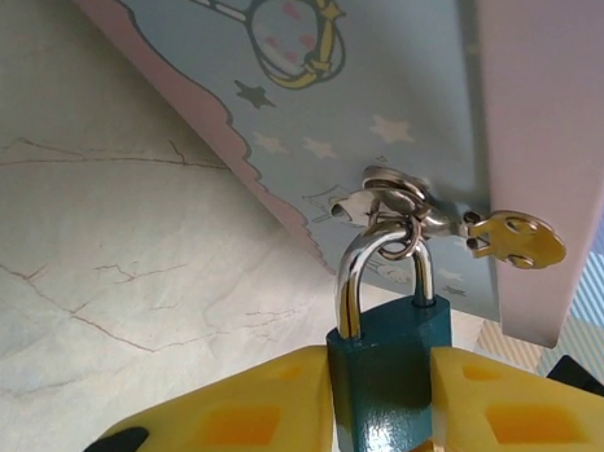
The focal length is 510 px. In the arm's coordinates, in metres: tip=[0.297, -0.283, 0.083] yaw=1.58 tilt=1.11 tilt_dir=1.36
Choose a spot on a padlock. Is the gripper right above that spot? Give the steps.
Padlock: at (388, 386)
Going straight down, the gripper lands at: (381, 372)
Gap right in the picture ~ -0.003 m
Gap up in the picture ~ 0.002 m
Picture right, in the arm's axes = (cos(yaw), sin(yaw)) = (cos(1.58), sin(1.58)) = (-0.009, 1.000)
Picture up, in the arm's axes = (-sin(yaw), cos(yaw)) = (-1.000, -0.009)
Move = gap right * picture right + gap up * picture up = -0.003 * (-0.009, 1.000) + 0.002 * (-1.000, -0.009) = (-0.002, -0.003) m
Target = tip + move = (0.297, -0.283) + (-0.002, -0.003) = (0.295, -0.286) m
Distance to move = sqrt((-0.002)**2 + (-0.003)**2) = 0.004 m
Lined up (within 0.02 m)? 0.004 < 0.02, so yes
